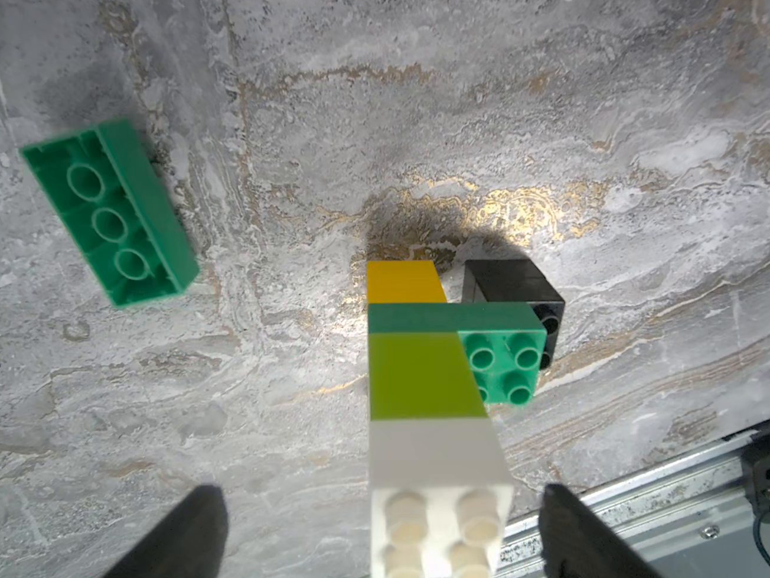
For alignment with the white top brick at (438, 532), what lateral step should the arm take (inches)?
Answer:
0.5 inches right
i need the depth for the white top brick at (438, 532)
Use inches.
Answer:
around 3.5 inches
